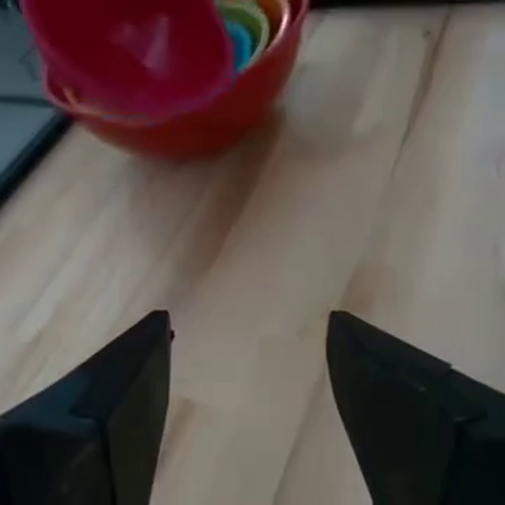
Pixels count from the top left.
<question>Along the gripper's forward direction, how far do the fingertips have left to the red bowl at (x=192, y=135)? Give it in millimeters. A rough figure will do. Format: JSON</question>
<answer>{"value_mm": 293}</answer>
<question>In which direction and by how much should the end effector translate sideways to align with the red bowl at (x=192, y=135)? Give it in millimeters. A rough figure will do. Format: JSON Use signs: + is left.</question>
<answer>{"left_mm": 31}</answer>
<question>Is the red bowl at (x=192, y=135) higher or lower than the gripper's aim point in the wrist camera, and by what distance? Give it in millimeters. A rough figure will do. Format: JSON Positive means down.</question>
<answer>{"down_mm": -22}</answer>
